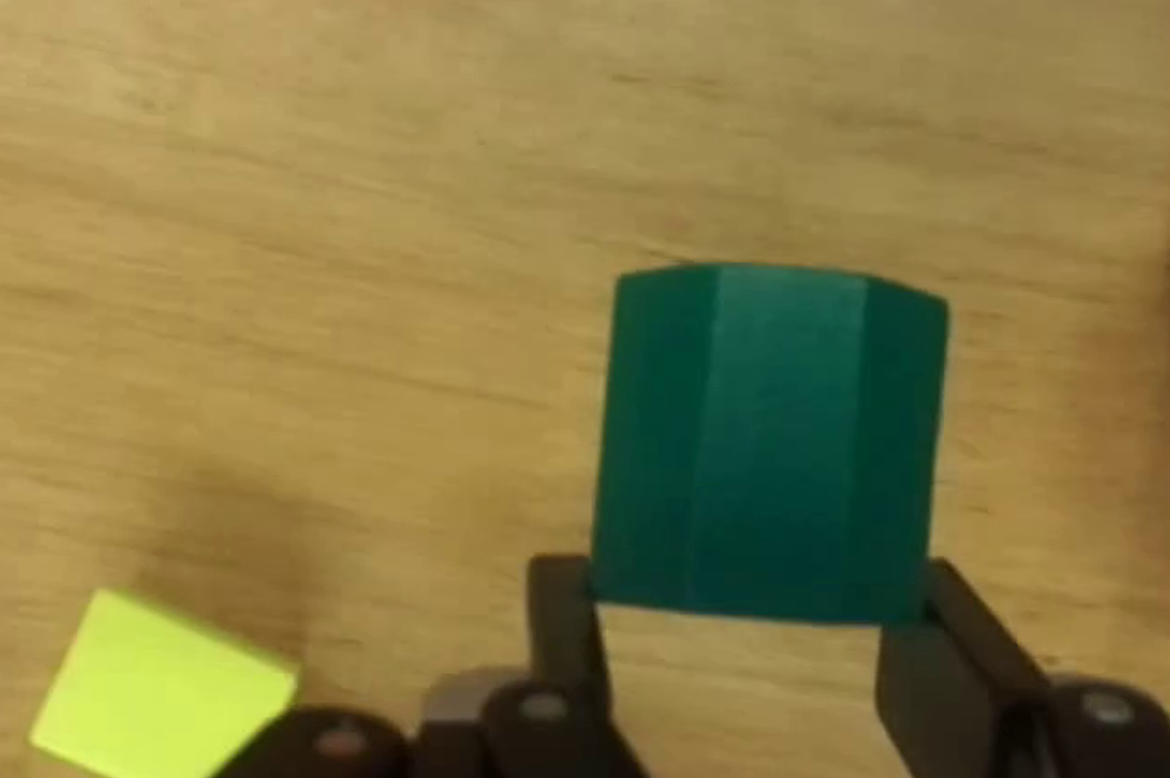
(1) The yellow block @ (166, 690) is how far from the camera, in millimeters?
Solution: 209 mm
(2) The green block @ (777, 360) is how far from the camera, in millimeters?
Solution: 149 mm
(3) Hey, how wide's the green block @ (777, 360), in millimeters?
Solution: 38 mm
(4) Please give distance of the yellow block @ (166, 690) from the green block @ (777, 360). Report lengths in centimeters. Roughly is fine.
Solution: 11 cm
